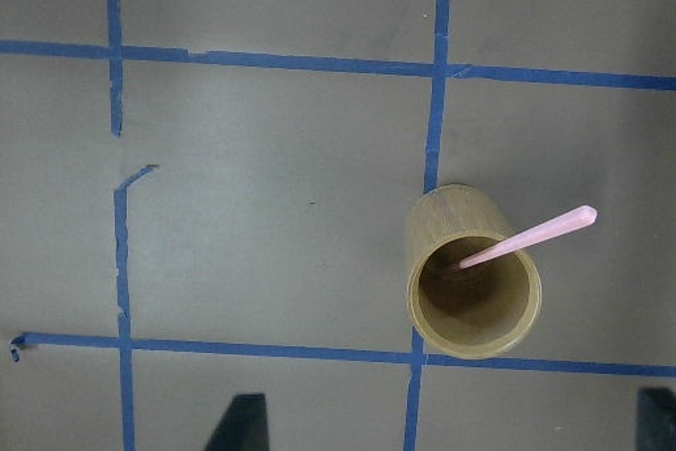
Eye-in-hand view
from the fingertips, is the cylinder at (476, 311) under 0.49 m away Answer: yep
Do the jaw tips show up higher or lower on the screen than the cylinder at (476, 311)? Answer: lower
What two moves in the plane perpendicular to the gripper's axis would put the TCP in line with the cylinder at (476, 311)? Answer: 0.039 m to the right / 0.060 m down
